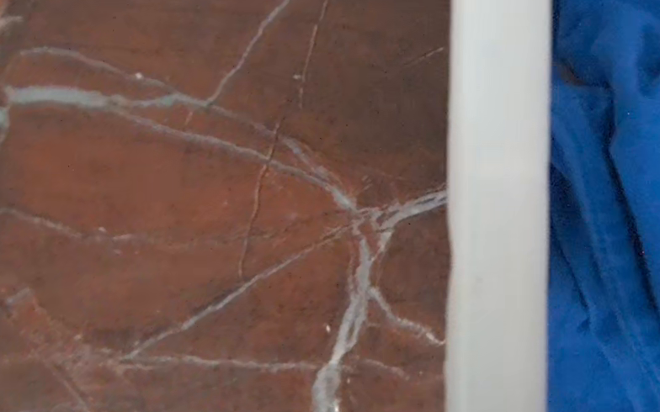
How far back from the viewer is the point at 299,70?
0.173 m

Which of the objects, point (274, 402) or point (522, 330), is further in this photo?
point (274, 402)

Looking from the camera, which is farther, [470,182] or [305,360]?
[305,360]

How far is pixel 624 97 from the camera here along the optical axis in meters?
0.117

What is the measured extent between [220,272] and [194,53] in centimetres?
5.8

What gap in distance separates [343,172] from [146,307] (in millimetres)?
62

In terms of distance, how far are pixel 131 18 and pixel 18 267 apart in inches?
2.61

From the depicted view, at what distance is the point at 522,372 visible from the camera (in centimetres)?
6.6

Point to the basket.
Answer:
(500, 13)

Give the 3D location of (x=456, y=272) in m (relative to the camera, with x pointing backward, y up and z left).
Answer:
(-0.067, -0.007, -0.015)

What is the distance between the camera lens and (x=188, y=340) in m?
0.174

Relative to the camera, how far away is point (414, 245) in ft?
0.578

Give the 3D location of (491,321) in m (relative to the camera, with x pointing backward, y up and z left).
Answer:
(-0.066, -0.013, -0.019)

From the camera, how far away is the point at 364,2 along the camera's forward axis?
17.4 centimetres

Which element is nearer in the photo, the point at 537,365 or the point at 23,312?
the point at 537,365

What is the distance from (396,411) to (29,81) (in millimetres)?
131

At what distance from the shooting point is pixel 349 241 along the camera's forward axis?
17.5cm

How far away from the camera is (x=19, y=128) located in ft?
0.560
